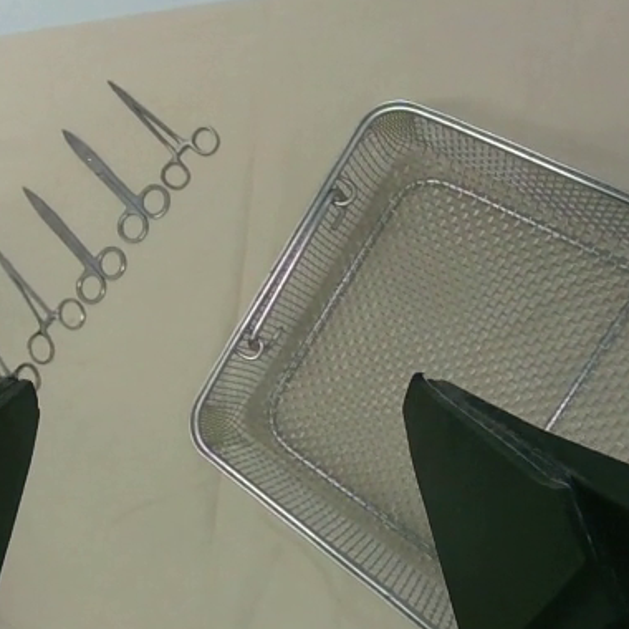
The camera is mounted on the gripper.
how far ahead along the gripper direction is the tray at (456, 353)
A rough figure will do.
16 centimeters.
The tray at (456, 353) sits on which side of the fingers, left or right?
Right.
